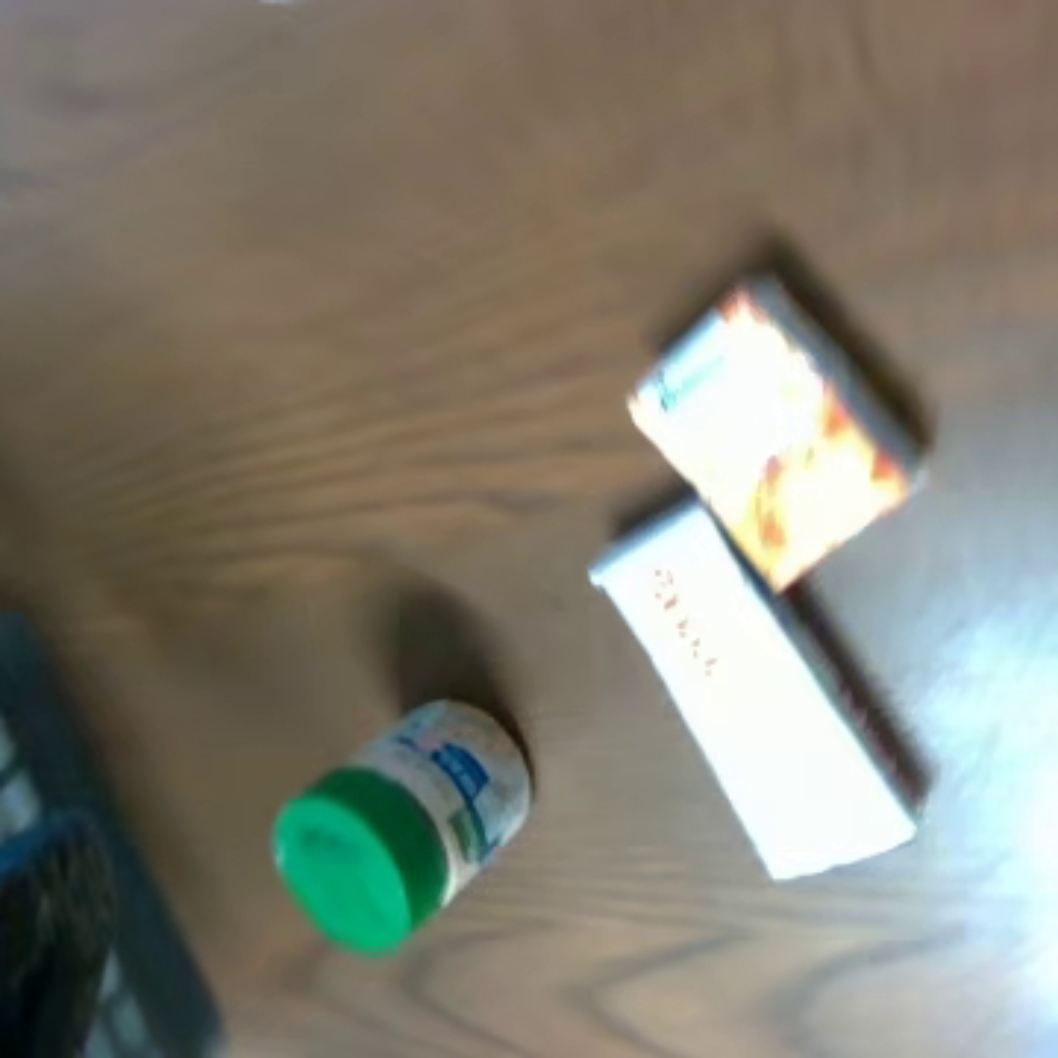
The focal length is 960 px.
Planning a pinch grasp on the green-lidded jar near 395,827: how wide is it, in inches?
2.4in

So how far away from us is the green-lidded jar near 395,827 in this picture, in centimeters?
33.8cm

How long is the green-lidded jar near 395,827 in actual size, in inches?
3.9in

